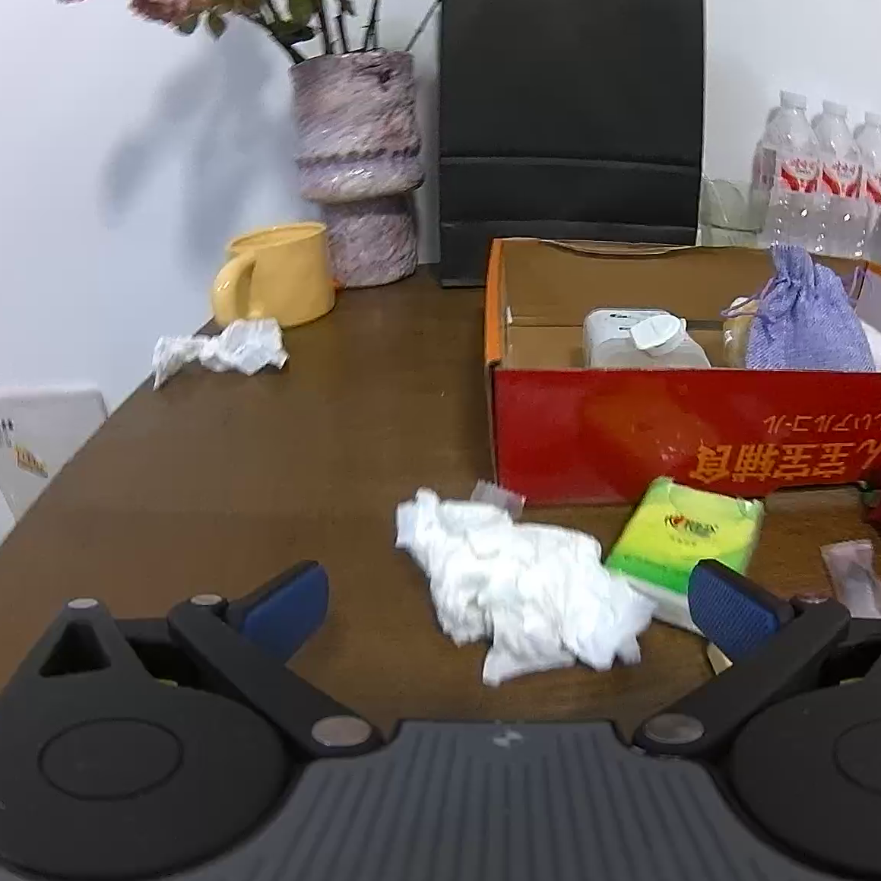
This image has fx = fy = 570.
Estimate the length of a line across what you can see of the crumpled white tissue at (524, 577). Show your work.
Actual size ≈ 5.8 cm
Edge pixels: (455, 643), (575, 530)
Apparent size = √((575 − 455)² + (643 − 530)²) = 165 px
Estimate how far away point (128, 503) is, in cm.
25.8
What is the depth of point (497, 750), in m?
0.056
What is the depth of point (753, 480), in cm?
24.8
